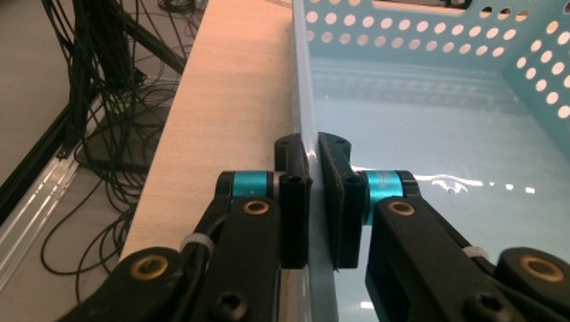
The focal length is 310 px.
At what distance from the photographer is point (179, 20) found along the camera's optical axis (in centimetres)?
149.5

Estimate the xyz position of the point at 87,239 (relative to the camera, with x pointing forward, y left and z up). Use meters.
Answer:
(0.816, 0.530, -0.209)

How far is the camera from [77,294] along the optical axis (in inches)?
29.10

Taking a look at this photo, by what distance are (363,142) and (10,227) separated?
0.976m

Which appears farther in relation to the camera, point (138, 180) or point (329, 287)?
point (138, 180)

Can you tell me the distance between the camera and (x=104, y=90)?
911 mm

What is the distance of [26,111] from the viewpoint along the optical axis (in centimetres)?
105.3

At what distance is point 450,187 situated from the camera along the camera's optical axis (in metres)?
0.202

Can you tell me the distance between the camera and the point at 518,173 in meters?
0.213

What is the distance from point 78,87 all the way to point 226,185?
96.4cm

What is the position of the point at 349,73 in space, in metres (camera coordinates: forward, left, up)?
(0.269, -0.056, 0.077)

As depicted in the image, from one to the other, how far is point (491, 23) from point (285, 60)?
0.175 meters

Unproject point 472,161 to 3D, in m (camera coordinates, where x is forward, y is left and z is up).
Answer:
(0.218, -0.133, 0.000)

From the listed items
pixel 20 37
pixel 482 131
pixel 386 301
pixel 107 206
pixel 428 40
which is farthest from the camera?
pixel 20 37

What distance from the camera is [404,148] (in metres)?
0.220

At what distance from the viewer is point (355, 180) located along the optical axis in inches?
3.14

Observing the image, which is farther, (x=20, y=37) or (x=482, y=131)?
(x=20, y=37)

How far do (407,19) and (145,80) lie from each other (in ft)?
3.619

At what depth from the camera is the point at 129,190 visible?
878 mm

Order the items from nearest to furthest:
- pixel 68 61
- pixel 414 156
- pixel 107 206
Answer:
pixel 414 156, pixel 68 61, pixel 107 206

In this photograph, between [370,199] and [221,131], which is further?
[221,131]

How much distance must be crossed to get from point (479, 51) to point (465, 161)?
117mm

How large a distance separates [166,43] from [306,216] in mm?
1511
